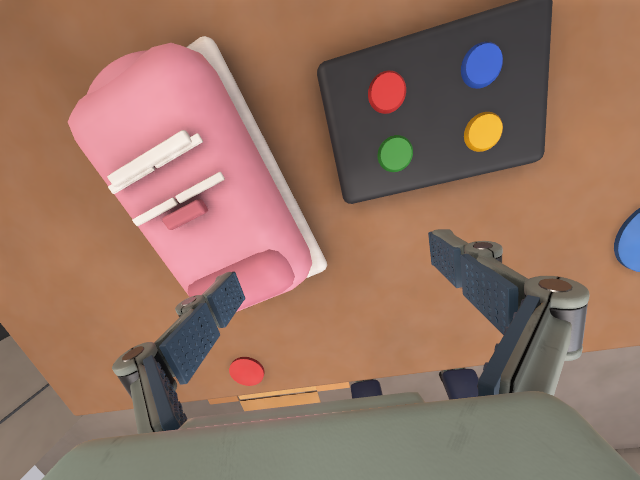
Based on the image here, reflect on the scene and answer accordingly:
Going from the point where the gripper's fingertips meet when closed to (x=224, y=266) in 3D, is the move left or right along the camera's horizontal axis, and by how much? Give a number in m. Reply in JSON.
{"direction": "left", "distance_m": 0.108}

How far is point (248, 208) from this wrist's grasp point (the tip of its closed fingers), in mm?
110

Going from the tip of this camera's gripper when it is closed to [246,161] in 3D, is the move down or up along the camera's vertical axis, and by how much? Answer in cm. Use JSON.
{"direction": "up", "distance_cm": 9.5}

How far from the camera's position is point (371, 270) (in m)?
0.329

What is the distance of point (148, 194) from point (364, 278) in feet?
0.890

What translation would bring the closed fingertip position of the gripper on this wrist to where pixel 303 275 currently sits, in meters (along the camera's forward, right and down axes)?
(0.095, -0.026, 0.020)

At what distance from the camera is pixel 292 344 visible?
0.380 m

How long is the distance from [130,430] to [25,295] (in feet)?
6.937

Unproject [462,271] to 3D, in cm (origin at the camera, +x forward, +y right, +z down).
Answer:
(12.0, 7.3, 1.6)

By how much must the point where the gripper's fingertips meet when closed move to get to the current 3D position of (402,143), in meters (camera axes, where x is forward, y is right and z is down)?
(0.079, 0.080, -0.122)

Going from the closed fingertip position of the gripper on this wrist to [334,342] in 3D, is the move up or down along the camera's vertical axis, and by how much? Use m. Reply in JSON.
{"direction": "down", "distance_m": 0.143}

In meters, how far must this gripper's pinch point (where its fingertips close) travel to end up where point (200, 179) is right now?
0.151

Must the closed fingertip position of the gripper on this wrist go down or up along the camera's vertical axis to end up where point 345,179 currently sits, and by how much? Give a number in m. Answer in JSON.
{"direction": "up", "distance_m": 0.089}

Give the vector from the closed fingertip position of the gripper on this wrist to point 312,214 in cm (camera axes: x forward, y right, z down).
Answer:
(13.8, -1.7, -5.3)

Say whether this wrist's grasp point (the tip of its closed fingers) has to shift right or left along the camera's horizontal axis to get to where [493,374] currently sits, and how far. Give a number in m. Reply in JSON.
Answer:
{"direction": "right", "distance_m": 0.036}

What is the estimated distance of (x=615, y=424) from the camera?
4.713ft

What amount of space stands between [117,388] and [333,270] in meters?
0.474

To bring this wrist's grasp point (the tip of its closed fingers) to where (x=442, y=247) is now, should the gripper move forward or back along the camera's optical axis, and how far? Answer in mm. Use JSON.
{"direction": "back", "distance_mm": 31}

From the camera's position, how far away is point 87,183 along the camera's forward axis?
0.312 metres

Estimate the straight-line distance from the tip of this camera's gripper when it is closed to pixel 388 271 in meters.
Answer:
0.183
